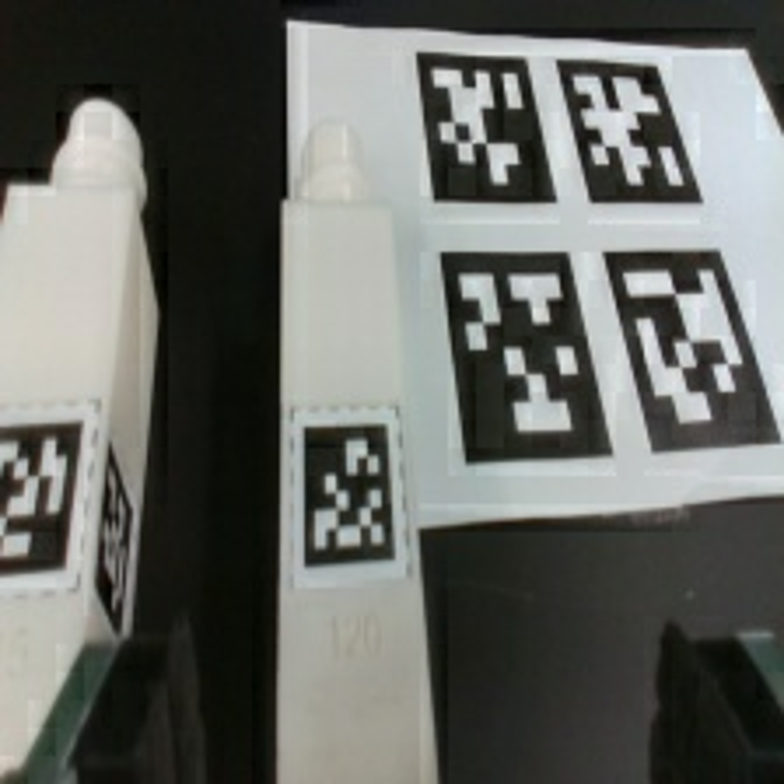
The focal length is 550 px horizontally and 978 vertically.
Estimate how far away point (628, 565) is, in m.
0.163
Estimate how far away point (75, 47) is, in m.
0.210
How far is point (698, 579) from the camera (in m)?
0.164
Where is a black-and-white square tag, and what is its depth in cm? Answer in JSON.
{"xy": [484, 134], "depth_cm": 22.1}
